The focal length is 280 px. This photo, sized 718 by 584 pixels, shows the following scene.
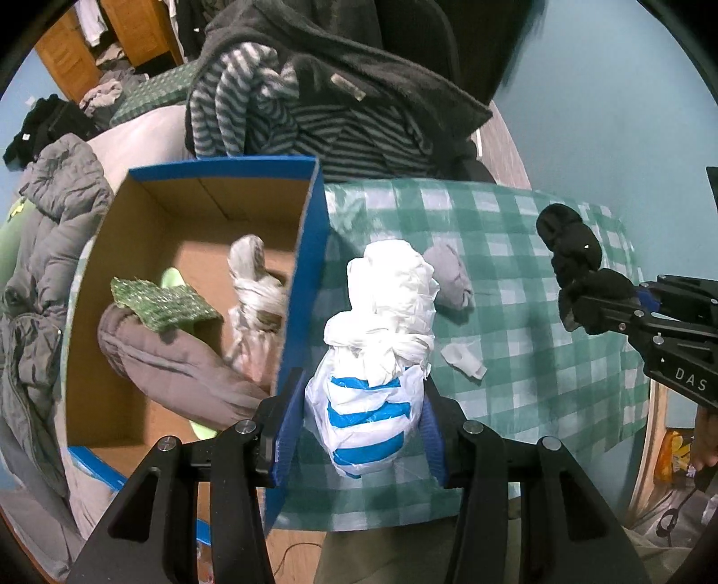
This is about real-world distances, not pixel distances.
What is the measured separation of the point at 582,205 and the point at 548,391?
0.315 metres

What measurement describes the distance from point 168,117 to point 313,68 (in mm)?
891

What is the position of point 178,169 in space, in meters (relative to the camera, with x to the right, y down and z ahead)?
(-0.171, -0.126, 0.199)

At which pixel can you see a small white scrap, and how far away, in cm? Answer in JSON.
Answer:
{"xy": [461, 360], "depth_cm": 25.4}

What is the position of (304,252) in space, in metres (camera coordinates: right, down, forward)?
(-0.037, -0.035, 0.189)

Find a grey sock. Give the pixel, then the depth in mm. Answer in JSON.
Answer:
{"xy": [453, 279], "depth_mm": 236}

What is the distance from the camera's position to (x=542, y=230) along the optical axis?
0.163 m

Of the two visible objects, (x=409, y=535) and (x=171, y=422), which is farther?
(x=171, y=422)

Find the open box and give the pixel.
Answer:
(309,252)

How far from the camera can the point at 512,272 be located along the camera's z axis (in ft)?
0.960

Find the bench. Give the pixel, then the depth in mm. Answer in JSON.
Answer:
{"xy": [515, 270], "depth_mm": 294}

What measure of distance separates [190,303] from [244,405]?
137 millimetres

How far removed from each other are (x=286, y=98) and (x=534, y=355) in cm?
48.2

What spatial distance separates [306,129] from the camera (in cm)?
42.3

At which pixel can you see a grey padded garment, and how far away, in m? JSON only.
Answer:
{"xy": [170, 360], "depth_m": 0.185}

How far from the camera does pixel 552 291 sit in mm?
288

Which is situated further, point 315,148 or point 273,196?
point 315,148

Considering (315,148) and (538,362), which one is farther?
(315,148)

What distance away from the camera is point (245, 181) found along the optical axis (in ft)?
0.723

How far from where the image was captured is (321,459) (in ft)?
0.791

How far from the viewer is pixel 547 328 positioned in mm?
277

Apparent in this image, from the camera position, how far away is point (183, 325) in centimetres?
21.5
